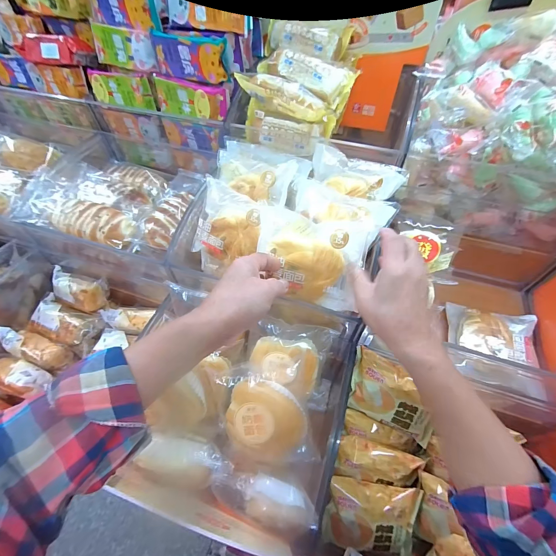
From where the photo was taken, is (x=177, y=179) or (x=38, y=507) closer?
(x=38, y=507)

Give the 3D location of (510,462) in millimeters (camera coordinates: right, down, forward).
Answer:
(201, 160, 245)

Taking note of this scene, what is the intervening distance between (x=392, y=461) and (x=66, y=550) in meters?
1.271

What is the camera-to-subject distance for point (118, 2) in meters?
0.472

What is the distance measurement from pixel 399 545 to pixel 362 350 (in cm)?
25.8

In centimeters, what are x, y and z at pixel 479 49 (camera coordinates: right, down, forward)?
(32.0, -36.1, 44.8)

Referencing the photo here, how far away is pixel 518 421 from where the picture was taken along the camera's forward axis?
456 millimetres

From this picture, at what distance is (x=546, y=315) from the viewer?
1.532 feet

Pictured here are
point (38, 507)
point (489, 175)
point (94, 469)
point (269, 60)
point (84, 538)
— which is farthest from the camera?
point (84, 538)

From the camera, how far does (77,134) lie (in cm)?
63.1

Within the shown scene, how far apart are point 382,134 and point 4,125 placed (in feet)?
2.852

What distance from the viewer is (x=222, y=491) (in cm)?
32.7

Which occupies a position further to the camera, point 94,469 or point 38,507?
point 94,469

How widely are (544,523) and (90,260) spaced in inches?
26.33

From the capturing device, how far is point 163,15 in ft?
1.632

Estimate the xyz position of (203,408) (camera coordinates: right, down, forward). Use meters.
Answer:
(-0.099, 0.173, 0.374)

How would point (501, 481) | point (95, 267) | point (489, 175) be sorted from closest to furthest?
point (501, 481), point (489, 175), point (95, 267)

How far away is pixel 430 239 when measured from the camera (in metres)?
0.442

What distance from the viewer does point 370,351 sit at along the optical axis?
39.7cm

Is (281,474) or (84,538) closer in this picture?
(281,474)

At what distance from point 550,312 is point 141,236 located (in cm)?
69.6

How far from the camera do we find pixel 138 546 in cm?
96.0

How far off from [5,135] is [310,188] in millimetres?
725
